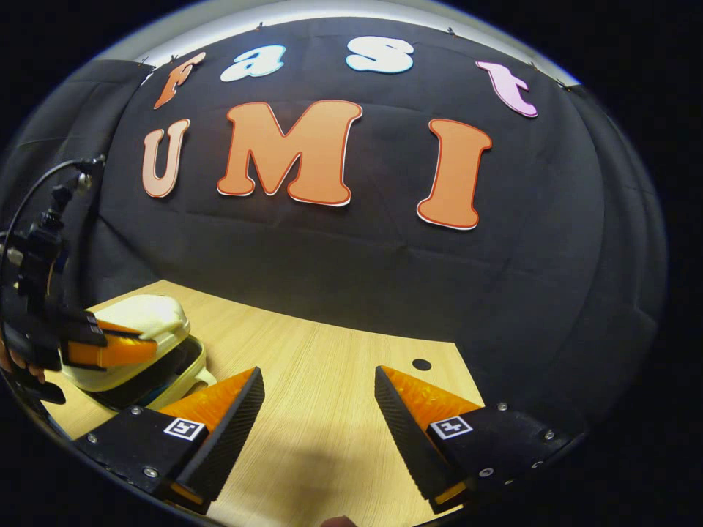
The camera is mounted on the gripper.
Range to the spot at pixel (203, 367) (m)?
0.33 m

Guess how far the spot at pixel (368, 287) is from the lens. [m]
0.61 m

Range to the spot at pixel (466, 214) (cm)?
50 cm

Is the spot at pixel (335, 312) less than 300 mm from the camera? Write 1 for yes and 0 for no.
0

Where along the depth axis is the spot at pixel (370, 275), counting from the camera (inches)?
23 in

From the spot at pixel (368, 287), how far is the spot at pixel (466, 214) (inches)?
13 in

